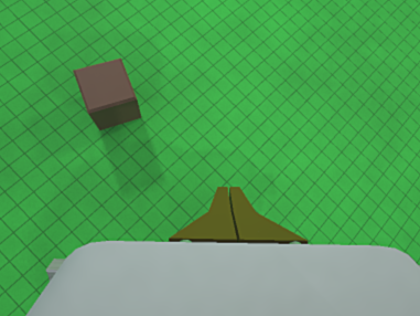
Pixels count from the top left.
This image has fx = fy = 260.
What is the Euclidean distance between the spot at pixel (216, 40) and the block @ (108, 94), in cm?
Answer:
9.9 cm
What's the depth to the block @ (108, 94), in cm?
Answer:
15.3 cm
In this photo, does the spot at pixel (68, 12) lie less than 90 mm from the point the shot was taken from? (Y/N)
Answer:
N
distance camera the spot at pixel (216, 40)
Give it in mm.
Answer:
208 mm
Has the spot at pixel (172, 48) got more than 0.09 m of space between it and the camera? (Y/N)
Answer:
Y
